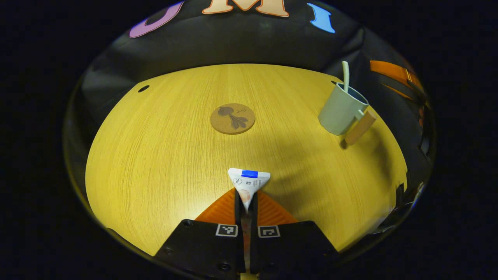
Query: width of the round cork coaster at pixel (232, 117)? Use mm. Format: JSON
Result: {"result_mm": 82}
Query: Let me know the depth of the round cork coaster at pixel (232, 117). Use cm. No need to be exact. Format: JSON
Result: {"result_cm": 22}
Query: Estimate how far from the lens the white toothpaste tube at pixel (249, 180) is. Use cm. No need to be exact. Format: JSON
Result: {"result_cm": 13}
